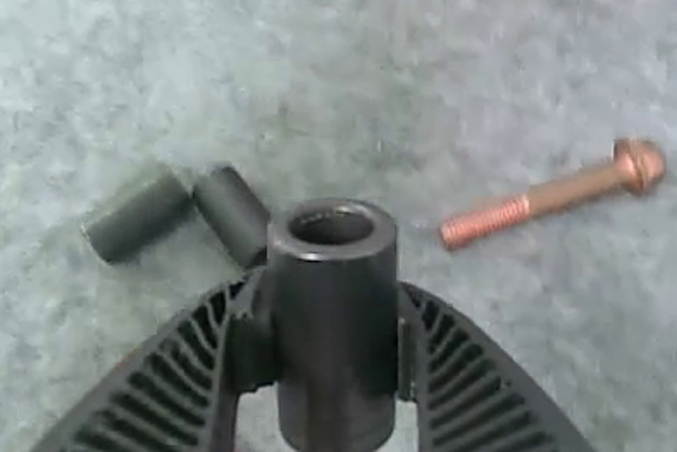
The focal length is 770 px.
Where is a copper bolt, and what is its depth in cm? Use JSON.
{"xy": [636, 168], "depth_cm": 25.1}
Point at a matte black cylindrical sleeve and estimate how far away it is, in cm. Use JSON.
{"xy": [228, 202], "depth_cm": 25.2}
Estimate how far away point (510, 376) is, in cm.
10.3
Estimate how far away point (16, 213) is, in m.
0.273
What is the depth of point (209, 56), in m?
0.301
